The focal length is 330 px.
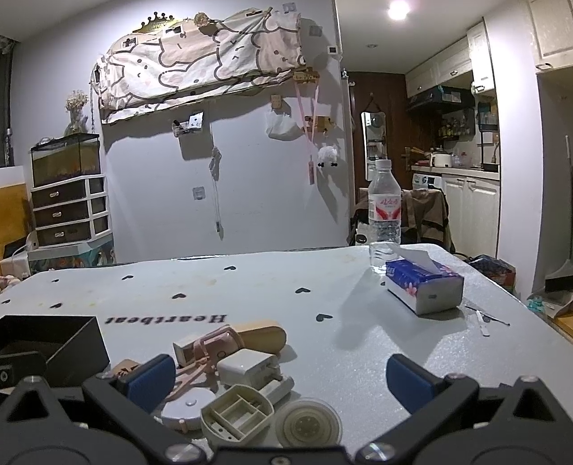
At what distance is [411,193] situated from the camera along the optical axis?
1345 mm

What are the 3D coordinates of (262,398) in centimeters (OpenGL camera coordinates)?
(-2.2, -14.8, -27.1)

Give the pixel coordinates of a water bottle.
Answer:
(384, 215)

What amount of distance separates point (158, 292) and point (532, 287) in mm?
1810

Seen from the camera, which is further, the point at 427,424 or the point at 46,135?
the point at 46,135

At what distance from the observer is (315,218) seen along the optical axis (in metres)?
1.47

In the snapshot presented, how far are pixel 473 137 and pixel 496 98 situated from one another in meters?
1.04

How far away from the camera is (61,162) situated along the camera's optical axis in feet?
4.04

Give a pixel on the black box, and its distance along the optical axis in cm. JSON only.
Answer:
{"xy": [48, 342], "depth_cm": 36.9}

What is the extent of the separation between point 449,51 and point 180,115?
2.21 metres

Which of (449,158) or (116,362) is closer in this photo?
(116,362)

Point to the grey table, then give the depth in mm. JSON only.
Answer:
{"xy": [232, 291], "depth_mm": 609}

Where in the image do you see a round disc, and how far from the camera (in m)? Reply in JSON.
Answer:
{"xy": [307, 421], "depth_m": 0.227}

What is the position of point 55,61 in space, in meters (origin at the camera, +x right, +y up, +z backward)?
(-1.203, 0.961, -1.283)

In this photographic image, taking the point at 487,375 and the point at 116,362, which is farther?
the point at 116,362

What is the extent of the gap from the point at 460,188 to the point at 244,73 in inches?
72.18

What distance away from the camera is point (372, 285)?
22.87 inches

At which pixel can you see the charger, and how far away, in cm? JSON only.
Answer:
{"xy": [248, 367], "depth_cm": 30.2}

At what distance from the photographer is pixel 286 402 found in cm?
29.7

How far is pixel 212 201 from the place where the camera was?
57.50 inches

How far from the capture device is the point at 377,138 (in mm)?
3422

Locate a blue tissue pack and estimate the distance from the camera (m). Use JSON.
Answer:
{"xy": [425, 285], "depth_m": 0.444}

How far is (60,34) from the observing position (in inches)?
49.44
